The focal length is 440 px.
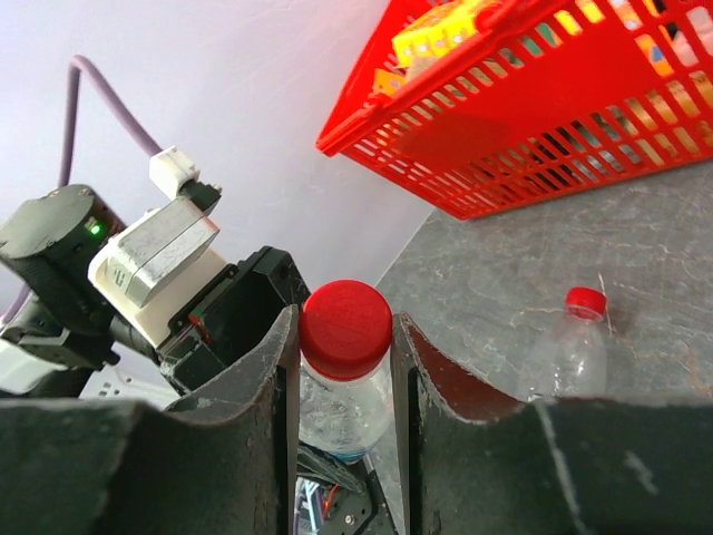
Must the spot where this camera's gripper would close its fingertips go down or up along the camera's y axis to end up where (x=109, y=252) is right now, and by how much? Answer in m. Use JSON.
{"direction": "up", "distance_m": 0.024}

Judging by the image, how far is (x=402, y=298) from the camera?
66.7cm

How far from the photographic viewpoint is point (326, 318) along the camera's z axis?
5.31 inches

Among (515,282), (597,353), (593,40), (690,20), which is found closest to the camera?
(690,20)

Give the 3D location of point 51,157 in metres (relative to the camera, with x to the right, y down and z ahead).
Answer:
(-0.446, -0.164, 0.636)

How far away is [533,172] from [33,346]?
472 millimetres

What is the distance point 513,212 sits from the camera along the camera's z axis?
1.841 feet

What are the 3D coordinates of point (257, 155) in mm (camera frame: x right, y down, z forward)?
(-156, -183, 704)

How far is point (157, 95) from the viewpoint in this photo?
0.639 m

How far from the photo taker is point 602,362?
33.7 cm

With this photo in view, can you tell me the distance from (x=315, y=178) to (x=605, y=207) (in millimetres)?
447

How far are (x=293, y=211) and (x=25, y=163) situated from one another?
40.0cm

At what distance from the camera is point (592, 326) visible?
14.12 inches

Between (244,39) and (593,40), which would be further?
(244,39)

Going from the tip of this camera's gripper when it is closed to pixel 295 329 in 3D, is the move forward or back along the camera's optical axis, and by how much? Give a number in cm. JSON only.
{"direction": "back", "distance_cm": 2.3}

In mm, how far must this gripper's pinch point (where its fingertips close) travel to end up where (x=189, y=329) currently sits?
110

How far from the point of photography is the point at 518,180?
0.486 metres

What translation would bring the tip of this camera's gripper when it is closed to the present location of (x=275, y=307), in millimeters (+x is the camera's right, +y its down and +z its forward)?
(-44, 5, 106)

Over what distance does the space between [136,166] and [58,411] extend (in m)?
0.727

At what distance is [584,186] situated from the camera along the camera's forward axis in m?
0.459

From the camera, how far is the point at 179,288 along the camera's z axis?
22.2 cm

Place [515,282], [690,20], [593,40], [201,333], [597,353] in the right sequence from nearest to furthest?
[201,333] < [690,20] < [593,40] < [597,353] < [515,282]

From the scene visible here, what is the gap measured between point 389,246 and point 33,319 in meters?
0.602

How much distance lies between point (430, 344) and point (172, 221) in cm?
13.2

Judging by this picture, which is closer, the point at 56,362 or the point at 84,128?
the point at 56,362

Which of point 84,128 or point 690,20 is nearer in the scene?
point 690,20

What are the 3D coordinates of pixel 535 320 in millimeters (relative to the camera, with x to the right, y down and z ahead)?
(186, 53, 447)
